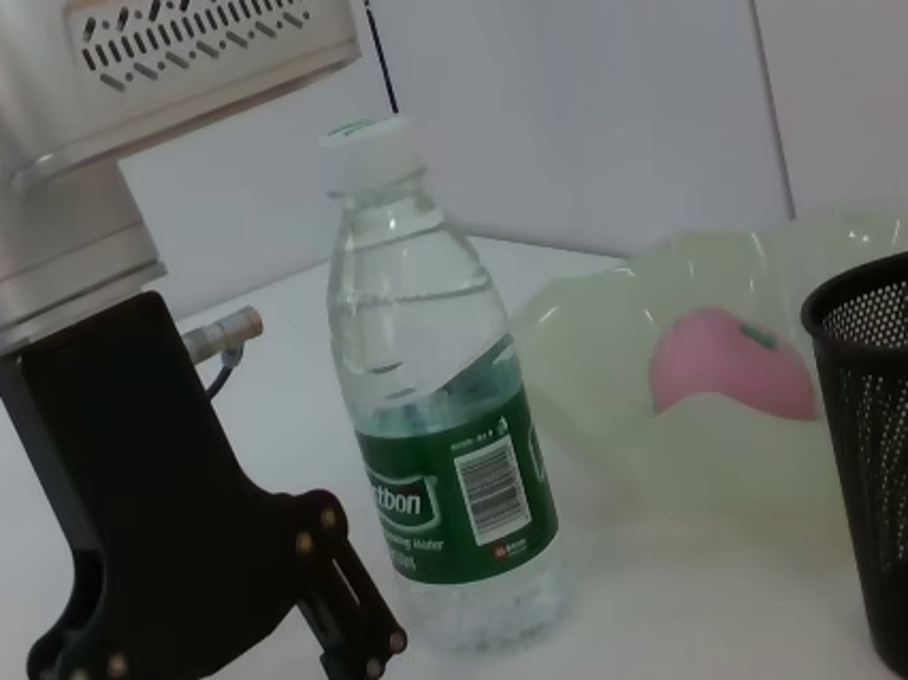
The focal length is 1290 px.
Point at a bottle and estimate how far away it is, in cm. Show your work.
Location: (440, 427)
Edges: (366, 125), (498, 646)
Apparent size = √((498 - 366)² + (646 - 125)²) = 537 px
Real size ≈ 17.9 cm
Depth = focal length × real size / apparent size = 1290 × 17.9 / 537 = 43.0 cm
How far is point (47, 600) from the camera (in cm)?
56.6
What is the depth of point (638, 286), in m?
0.612
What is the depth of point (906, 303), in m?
0.392
